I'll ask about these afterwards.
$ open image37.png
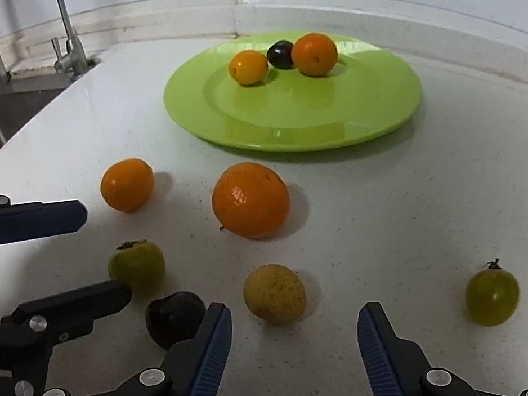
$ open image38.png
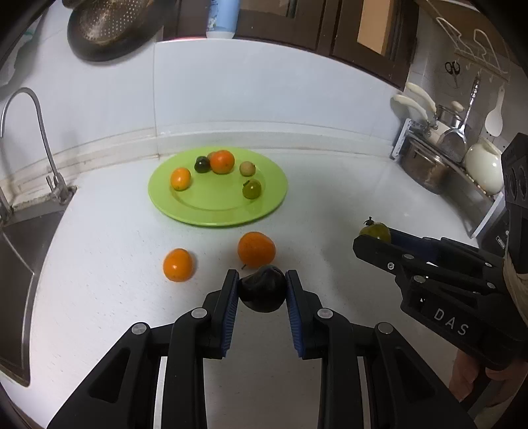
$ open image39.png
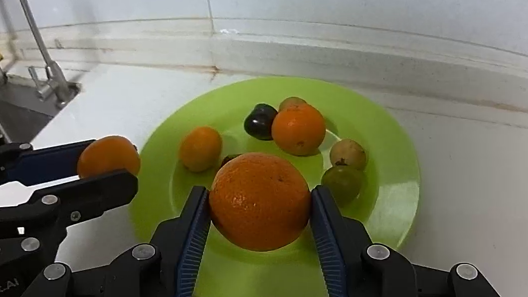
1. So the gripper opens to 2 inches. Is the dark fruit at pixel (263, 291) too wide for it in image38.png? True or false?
False
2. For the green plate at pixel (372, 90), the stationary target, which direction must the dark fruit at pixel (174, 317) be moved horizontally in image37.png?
right
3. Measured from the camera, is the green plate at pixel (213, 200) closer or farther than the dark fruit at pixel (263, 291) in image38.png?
farther
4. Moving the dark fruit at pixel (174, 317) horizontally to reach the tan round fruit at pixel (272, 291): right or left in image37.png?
right
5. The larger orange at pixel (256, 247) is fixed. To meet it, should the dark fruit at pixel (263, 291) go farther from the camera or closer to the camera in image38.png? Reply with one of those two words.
farther
